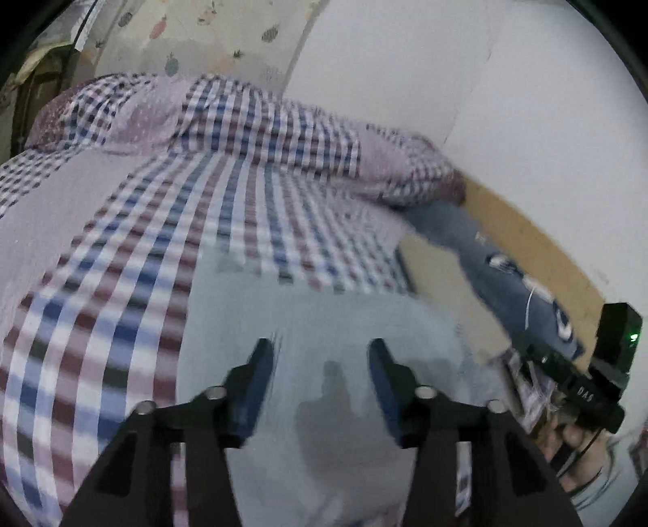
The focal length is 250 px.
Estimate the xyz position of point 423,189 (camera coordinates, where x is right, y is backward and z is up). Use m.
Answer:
(0.466, -0.994, 0.406)

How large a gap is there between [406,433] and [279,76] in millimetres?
1332

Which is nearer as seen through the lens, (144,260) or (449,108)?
(144,260)

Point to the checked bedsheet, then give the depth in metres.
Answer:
(121,283), 0.230 metres

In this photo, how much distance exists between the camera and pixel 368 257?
58.0cm

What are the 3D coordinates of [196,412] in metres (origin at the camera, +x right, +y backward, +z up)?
(-0.037, -0.061, -0.040)

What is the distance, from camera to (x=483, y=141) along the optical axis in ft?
3.508

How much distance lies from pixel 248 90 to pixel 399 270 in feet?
2.808

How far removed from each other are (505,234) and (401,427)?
125.1 centimetres

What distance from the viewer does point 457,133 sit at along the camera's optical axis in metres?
1.227

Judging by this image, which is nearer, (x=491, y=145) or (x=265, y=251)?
(x=265, y=251)

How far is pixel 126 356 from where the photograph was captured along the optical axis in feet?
0.550

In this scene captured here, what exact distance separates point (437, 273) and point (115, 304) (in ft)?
2.048

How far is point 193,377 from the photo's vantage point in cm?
18.8

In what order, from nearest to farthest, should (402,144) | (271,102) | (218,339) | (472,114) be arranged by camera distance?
(218,339) < (271,102) < (402,144) < (472,114)

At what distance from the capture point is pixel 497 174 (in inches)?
39.49

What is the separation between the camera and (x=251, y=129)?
651 millimetres

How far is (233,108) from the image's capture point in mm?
592
